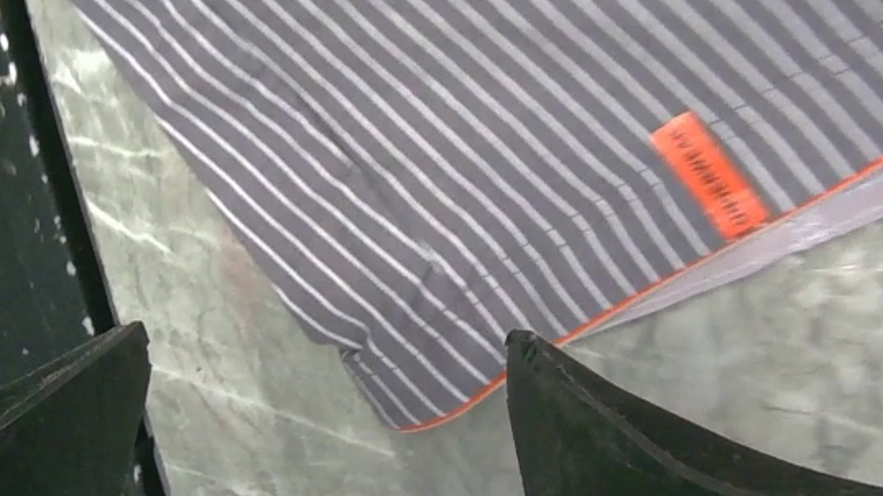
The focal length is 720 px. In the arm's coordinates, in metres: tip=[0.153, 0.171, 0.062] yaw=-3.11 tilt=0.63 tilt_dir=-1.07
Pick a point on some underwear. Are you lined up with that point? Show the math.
Underwear: at (512, 82)
Spot straight below the gripper: (390, 266)
Offset right in the image ≈ 0.030 m
Offset up in the image ≈ 0.050 m
Image right, in the arm's axes = (cos(yaw), sin(yaw)) = (cos(-3.11), sin(-3.11)) = (-1.000, -0.032)
Image up, in the arm's axes = (-sin(yaw), cos(yaw)) = (0.032, -1.000)
Move = offset right × image right + offset up × image up = 0.030 × (-1.000, -0.032) + 0.050 × (0.032, -1.000) = (-0.028, -0.051) m
New position = tip + move = (0.153, 0.171) + (-0.028, -0.051) = (0.125, 0.120) m
Distance to move = √((-0.028)² + (-0.051)²) = 0.058 m
Lined up (within 0.02 m)? 0.058 ≥ 0.02, so no
